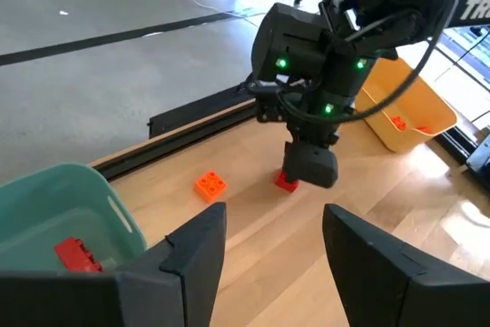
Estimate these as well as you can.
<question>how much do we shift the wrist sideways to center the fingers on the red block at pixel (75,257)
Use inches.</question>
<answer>Should be 7.3 inches left.</answer>
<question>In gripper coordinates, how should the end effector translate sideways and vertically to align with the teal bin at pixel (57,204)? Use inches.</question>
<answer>The in-plane displacement from the gripper axis to the teal bin at pixel (57,204) amounts to 8.9 inches left and 3.8 inches down.</answer>
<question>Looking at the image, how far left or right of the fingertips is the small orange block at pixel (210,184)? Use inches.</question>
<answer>From here, 2.5 inches left.</answer>
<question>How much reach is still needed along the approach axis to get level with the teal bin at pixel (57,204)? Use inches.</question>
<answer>It's 7.7 inches.</answer>
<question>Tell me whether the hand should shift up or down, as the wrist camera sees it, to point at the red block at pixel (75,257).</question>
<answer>Camera frame says down.</answer>
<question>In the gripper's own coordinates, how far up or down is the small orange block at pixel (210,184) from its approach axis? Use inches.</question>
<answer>The TCP, moving up or down in gripper coordinates to center on the small orange block at pixel (210,184), needs to go 4.2 inches down.</answer>
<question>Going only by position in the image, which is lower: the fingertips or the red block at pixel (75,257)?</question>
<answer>The red block at pixel (75,257) is lower in the image.</answer>
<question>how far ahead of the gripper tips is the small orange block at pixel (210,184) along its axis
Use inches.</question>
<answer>The small orange block at pixel (210,184) is 10.9 inches ahead.</answer>
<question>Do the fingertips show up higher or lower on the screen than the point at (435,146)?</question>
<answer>In the camera image, the fingertips appear lower than the point at (435,146).</answer>
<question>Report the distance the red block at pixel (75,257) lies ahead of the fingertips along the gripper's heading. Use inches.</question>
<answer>About 5.9 inches along the axis.</answer>
